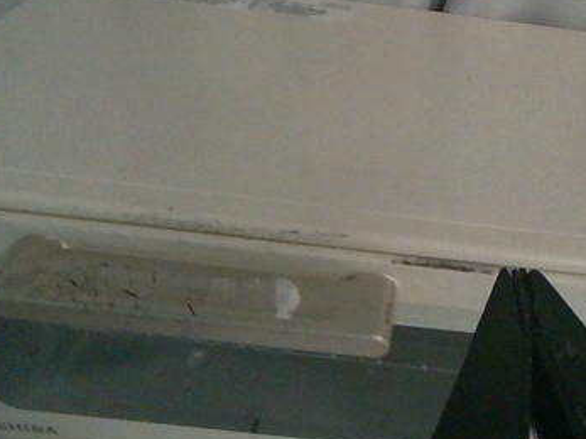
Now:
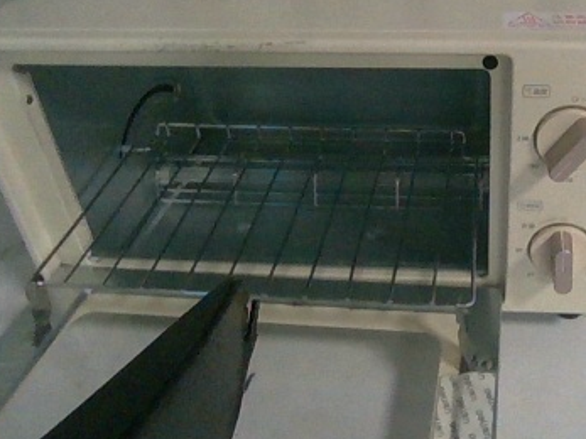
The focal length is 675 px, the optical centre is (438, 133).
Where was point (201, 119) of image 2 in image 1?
hidden
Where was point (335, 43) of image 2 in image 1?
[384, 237]
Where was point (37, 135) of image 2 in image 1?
out of view
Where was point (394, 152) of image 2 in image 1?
hidden
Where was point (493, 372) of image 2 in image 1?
out of view
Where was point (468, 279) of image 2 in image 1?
out of view
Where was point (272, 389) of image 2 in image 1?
out of view
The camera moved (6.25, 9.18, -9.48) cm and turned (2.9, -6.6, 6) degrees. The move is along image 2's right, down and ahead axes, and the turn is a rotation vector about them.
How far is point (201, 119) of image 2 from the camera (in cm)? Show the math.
Same point in image 1: hidden, so can't triangulate
Depth ≈ 54.3 cm
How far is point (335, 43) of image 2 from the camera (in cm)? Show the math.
Same point in image 1: (384, 237)
Lens distortion: small
With the camera's turn undone = (384, 237) rotated by (-2.9, 6.6, -6) degrees = (475, 273)
Parallax in y = 273 - 43 = 230 px
Pixels from centre = 273 - 133 = 140 px
Depth = (focal length * move down - pixels from centre * move ahead) / parallax = (675 * 9.18 - 140 * (-9.48)) / 230 = (6196.5 - (-1327.2)) / 230 = 7523.7 / 230 = 32.7 cm
